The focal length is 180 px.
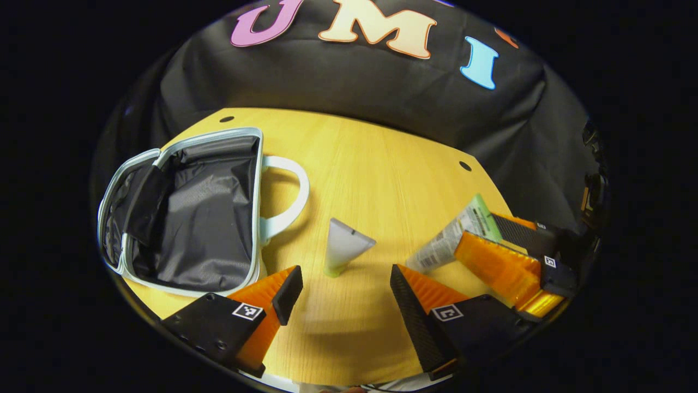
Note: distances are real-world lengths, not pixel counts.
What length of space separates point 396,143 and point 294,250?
1.516 feet

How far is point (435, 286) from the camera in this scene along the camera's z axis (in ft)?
0.314

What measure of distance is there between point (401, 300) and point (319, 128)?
1.694 ft

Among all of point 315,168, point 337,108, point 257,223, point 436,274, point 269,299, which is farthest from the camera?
point 337,108

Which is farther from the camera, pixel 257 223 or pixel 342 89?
pixel 342 89

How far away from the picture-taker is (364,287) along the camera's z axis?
21.2 cm

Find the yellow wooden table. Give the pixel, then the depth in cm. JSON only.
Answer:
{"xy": [381, 164], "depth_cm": 41.7}

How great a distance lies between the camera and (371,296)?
0.671 ft

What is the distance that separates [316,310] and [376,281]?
0.316ft

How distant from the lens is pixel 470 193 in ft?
1.395

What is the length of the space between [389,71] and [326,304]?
2.065 feet

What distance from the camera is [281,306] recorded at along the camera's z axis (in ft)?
0.276

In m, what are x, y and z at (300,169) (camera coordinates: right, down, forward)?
(-0.075, -0.051, 0.259)

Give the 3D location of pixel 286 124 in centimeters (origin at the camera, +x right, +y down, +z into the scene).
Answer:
(-19.4, -26.0, 47.1)

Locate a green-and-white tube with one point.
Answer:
(452, 240)

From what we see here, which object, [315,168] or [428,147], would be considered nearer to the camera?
[315,168]

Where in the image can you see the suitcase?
(185,213)

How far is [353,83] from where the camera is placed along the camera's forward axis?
428 mm

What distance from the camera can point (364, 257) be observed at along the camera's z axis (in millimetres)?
244

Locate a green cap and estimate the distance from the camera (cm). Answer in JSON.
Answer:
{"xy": [333, 272], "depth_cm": 19.7}

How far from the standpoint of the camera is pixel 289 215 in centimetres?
21.4
